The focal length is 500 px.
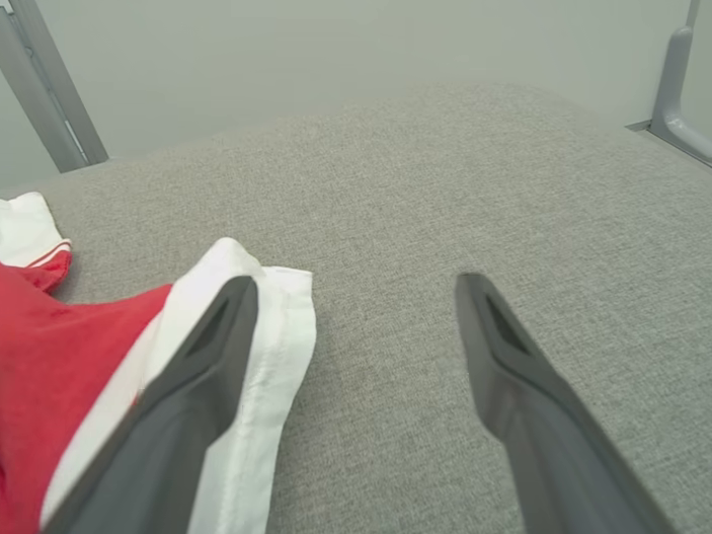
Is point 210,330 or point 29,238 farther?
point 29,238

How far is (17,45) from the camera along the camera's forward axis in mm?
595

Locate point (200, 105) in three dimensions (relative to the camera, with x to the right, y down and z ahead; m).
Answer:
(-0.229, -0.235, 0.711)

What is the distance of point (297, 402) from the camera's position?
0.200 metres

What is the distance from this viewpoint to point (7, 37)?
586 mm

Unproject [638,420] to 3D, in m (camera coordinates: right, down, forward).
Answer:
(0.102, 0.056, 0.184)

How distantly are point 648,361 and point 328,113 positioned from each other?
1.055 feet

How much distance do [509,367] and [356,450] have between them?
117 mm

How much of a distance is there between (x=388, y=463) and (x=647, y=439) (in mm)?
92

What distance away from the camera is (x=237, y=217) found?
0.303 metres

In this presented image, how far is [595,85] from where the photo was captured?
85.8 centimetres

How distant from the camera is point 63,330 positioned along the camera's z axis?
0.166 meters

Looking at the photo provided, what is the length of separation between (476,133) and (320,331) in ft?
0.700

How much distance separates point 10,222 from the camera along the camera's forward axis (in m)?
0.322

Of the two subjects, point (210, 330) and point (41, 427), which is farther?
point (41, 427)

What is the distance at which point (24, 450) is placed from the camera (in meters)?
0.141

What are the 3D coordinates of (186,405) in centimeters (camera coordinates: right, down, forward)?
(-2.6, 2.1, 7.5)

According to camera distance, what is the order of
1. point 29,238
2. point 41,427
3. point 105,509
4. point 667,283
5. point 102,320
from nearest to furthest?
point 105,509 → point 41,427 → point 102,320 → point 667,283 → point 29,238

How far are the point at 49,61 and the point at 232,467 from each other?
0.683m

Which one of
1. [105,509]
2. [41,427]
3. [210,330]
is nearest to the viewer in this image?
[105,509]

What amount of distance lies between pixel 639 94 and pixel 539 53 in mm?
238

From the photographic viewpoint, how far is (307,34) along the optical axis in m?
0.689

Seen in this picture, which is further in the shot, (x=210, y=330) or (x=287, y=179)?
(x=287, y=179)
